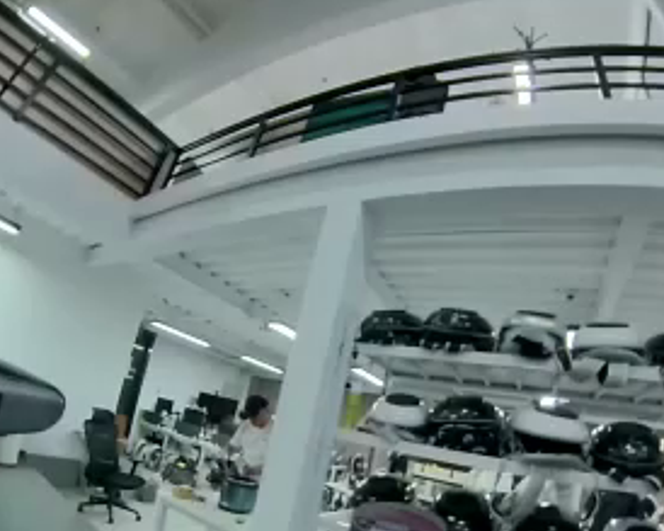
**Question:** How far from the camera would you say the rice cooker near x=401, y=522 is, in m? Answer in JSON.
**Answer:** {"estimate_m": 0.74}

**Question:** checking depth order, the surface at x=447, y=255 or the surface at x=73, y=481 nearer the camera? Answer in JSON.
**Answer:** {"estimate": "surface at x=447, y=255"}

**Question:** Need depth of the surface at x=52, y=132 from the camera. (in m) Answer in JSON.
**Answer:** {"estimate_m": 2.93}

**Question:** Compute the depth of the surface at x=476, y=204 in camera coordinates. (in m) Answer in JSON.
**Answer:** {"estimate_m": 1.80}

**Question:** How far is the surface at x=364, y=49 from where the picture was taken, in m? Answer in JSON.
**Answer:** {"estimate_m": 3.80}

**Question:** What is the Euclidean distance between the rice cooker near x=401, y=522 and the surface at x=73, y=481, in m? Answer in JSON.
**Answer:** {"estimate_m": 4.41}

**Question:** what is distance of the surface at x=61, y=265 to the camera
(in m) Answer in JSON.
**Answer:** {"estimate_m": 3.83}

